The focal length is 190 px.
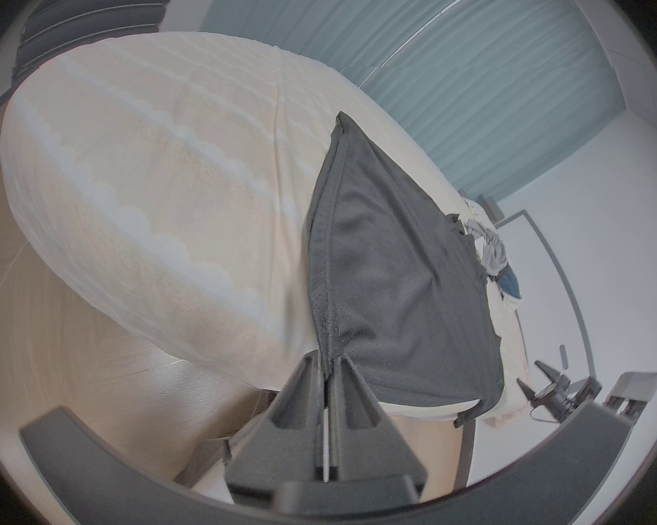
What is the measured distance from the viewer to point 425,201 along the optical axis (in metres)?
0.339

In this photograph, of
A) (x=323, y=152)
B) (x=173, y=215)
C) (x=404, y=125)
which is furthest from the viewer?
(x=404, y=125)

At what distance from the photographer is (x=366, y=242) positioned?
17.7 centimetres

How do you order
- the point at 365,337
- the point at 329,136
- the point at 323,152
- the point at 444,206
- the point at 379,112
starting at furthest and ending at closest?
the point at 379,112 > the point at 444,206 > the point at 329,136 > the point at 323,152 > the point at 365,337

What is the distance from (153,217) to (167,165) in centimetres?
4.0

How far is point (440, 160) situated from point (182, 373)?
206.9cm

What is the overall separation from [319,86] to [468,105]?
4.884ft

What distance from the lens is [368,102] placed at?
71.6 centimetres

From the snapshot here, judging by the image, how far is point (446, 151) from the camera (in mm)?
1330

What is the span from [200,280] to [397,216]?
0.228 meters

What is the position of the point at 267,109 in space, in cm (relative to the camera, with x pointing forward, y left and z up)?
(18.3, 7.4, 18.5)

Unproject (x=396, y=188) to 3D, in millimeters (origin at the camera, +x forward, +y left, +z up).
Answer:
(262, -101, 109)

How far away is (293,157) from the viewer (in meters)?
0.173

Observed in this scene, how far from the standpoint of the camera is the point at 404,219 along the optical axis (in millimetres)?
238

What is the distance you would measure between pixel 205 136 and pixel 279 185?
0.074 meters

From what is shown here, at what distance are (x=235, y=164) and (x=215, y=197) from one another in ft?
0.125

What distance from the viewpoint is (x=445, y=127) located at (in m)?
1.188

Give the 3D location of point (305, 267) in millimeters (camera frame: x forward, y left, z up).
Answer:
(129, 16, -3)

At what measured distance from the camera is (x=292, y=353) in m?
0.116

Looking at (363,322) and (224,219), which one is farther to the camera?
(363,322)

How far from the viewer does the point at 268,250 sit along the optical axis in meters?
0.117

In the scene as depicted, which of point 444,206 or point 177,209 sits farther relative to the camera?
point 444,206
